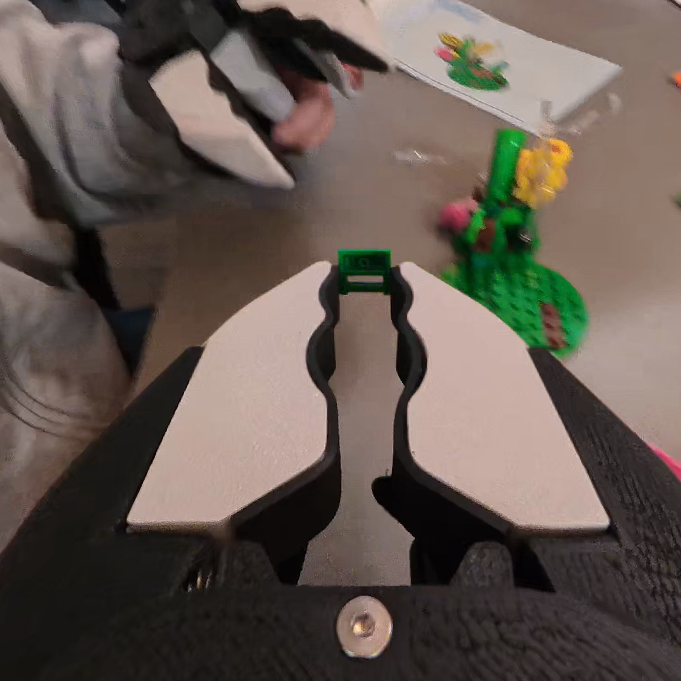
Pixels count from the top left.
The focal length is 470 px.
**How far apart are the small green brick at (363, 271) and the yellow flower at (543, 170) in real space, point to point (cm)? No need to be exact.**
13 cm.

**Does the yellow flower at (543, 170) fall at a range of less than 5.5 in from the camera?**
Nope.

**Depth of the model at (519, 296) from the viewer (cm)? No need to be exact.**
23 cm.

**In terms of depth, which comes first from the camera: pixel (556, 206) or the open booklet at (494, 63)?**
Pixel (556, 206).

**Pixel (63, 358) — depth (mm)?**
285 mm.

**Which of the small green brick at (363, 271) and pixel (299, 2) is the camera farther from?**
Pixel (299, 2).

